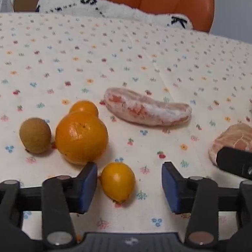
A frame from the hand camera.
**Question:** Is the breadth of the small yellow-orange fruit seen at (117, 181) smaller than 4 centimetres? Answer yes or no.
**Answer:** yes

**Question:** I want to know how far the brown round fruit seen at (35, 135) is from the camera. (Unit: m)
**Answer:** 0.17 metres

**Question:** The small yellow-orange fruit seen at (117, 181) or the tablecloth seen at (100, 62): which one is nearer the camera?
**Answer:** the small yellow-orange fruit

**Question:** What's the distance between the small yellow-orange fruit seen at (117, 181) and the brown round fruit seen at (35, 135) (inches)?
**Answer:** 3 inches

